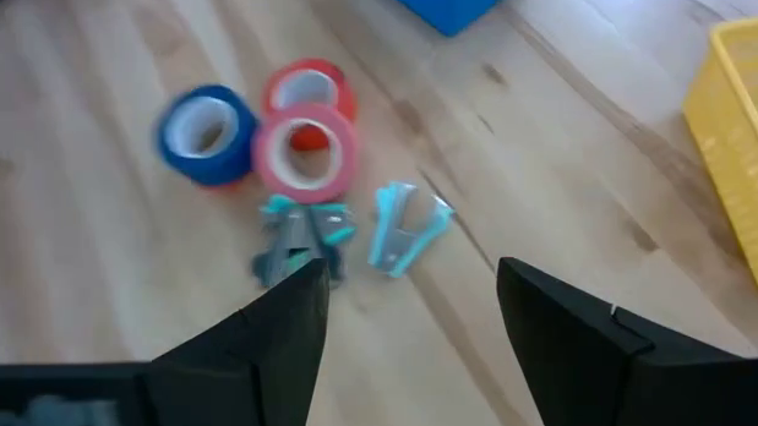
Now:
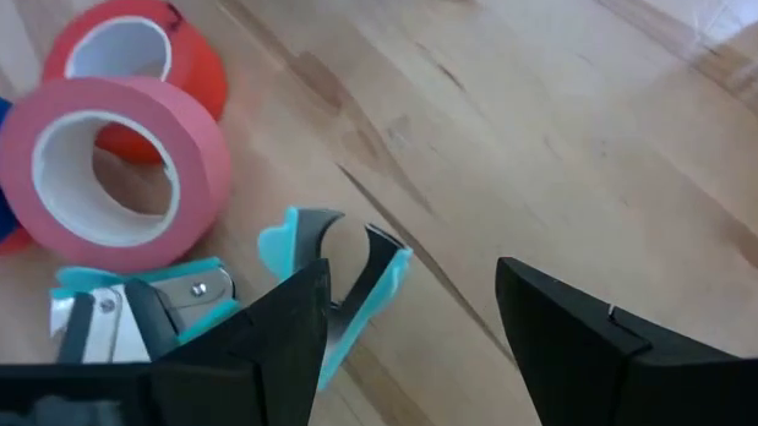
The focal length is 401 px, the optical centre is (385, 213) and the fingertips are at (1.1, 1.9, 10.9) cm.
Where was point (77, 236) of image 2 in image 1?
[284, 180]
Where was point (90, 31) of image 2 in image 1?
[290, 74]
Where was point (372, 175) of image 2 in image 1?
[435, 173]
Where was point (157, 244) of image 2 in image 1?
[320, 191]
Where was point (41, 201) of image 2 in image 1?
[270, 160]
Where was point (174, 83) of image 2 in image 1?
[338, 109]
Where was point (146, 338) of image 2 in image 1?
[313, 235]
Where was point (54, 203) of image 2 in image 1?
[275, 162]
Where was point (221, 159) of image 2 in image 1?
[358, 151]
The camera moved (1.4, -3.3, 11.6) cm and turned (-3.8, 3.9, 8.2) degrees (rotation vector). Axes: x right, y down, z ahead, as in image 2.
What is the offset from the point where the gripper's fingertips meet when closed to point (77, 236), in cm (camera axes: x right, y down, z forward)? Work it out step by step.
Match in image 1: (284, 180)
Lens distortion: small
Corrected for the turn = (284, 180) rotated by (3.8, -3.9, -8.2) degrees = (248, 169)
Parallax in x = 248 − 77 = 171 px
Pixels from centre = 248 − 385 = -137 px
Depth = (focal length × move right − pixels from centre × move ahead) / parallax = (401 × 1.4 − (-137) × 11.6) / 171 = (561.4 − (-1589.2)) / 171 = 2150.6 / 171 = 12.6 cm
Right of the camera = (x − centre x) × depth / focal length = (77 − 385) × 12.6 / 401 = -9.7 cm
Down from the camera = (y − centre y) × depth / focal length = (236 − 213) × 12.6 / 401 = 0.7 cm
Offset = (right, down, depth) − fingertips = (-9.7, 0.7, 12.6) − (1.1, 1.9, 10.9) = (-10.8, -1.2, 1.7) cm
Would the fingertips close on that exact spot? no
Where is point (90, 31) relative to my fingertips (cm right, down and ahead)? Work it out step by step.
Match in image 1: (290, 74)
Lens distortion: small
Corrected for the turn = (290, 74) rotated by (3.8, -3.9, -8.2) degrees = (236, 58)
Parallax in x = 236 − 90 = 146 px
Pixels from centre = 236 − 385 = -149 px
Depth = (focal length × move right − pixels from centre × move ahead) / parallax = (401 × 1.4 − (-149) × 11.6) / 146 = (561.4 − (-1728.4)) / 146 = 2289.8 / 146 = 15.7 cm
Right of the camera ≈ -11.7 cm
Down from the camera ≈ -7.2 cm
Offset = (right, down, depth) − fingertips = (-11.7, -7.2, 15.7) − (1.1, 1.9, 10.9) = (-12.8, -9.1, 4.8) cm
Would the fingertips close on that exact spot? no
